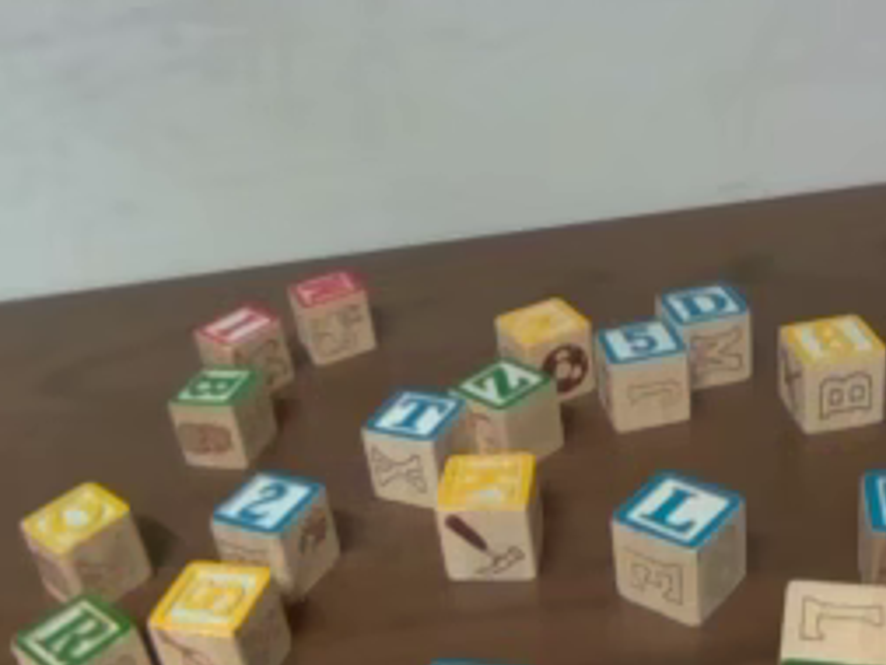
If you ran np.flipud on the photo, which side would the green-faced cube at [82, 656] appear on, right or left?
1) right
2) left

2)

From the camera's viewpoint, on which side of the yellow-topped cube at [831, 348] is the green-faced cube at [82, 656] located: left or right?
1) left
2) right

1)

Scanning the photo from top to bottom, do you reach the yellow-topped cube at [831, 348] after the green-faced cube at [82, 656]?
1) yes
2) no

2)

